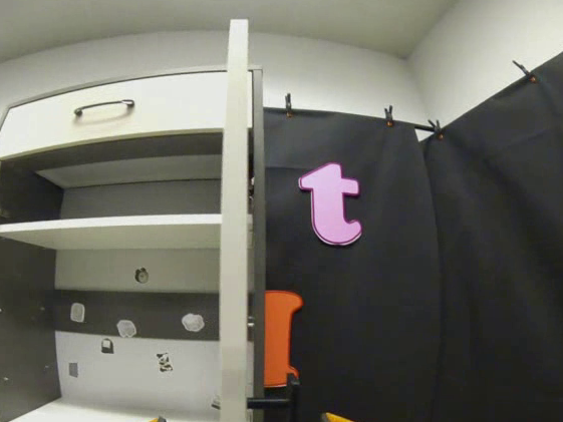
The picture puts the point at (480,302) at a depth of 393 millimeters.
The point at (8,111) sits 219 millimeters from the camera.
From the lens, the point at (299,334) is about 421 millimeters away.
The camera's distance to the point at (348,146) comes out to 557 millimeters.
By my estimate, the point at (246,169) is 85 millimeters from the camera.
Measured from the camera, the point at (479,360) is 355 millimeters away.
